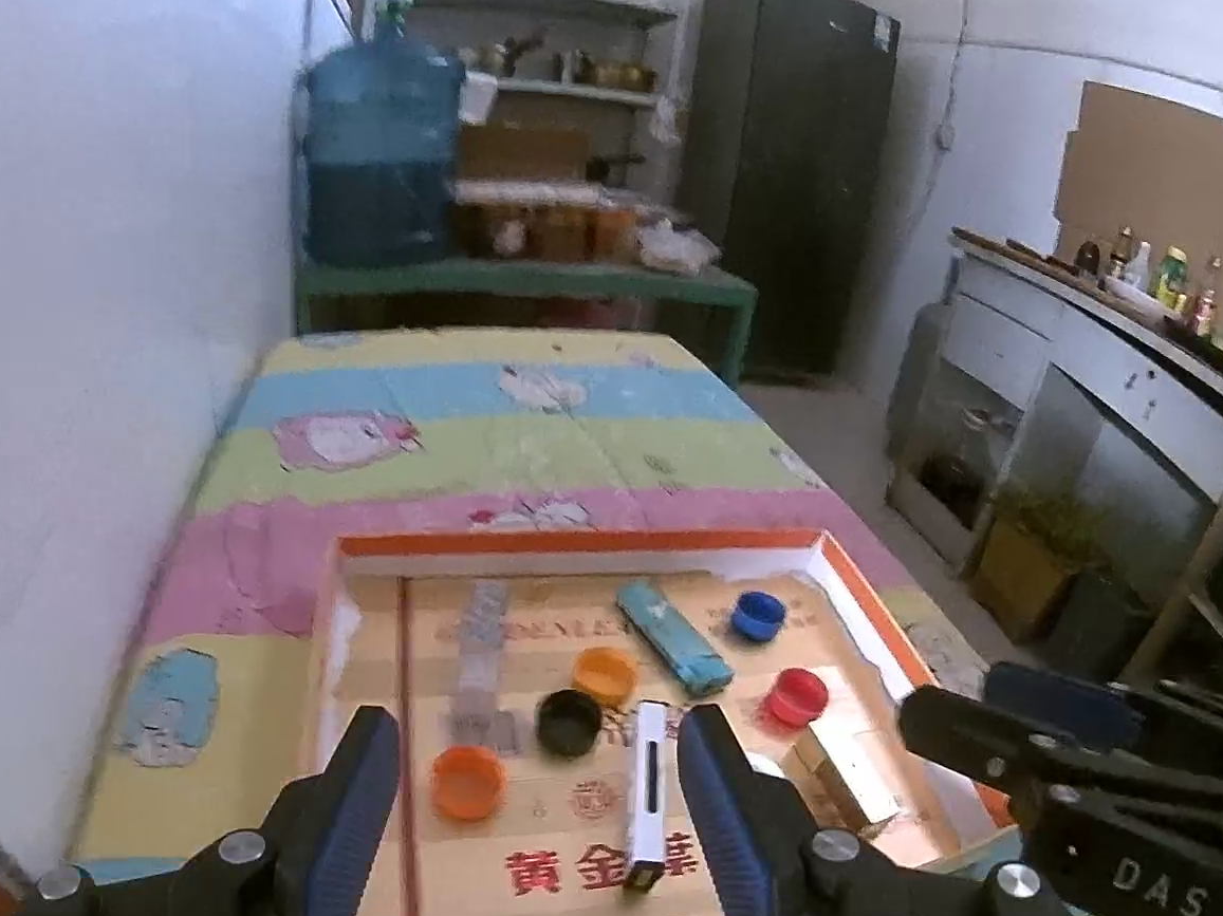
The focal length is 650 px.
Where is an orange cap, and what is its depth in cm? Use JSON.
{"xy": [465, 773], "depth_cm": 25.3}
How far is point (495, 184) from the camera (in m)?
1.004
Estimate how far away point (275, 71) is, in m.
0.616
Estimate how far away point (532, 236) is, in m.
1.042
